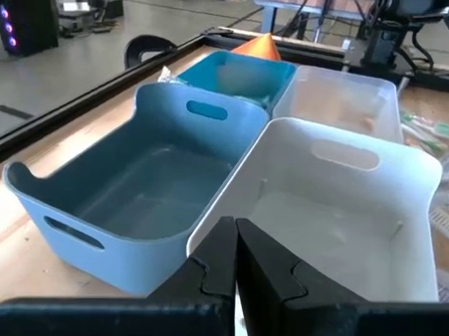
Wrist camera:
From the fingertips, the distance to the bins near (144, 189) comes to 9.0 in.
